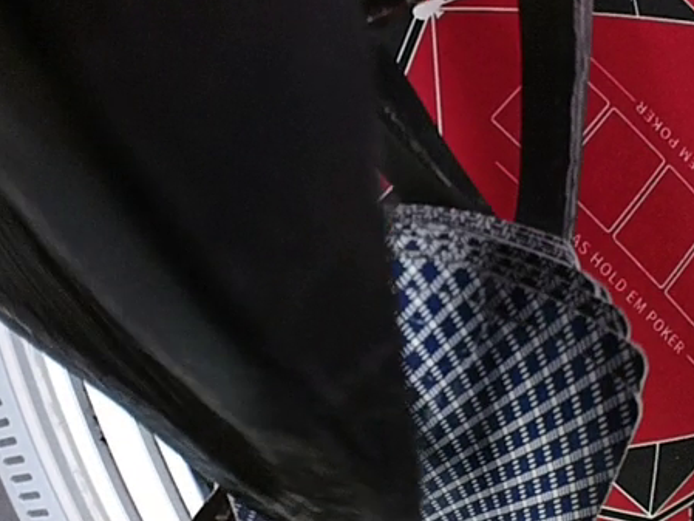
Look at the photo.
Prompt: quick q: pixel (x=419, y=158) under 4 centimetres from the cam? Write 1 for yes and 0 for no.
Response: 0

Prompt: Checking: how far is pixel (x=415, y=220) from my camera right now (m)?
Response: 0.072 metres.

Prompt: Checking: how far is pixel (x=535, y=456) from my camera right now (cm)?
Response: About 6.0 centimetres.

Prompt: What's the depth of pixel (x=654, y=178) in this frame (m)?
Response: Approximately 0.206 metres.

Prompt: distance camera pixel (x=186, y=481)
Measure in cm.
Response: Maybe 23.4 centimetres.

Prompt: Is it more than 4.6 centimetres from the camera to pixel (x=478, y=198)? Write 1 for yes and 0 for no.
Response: 1

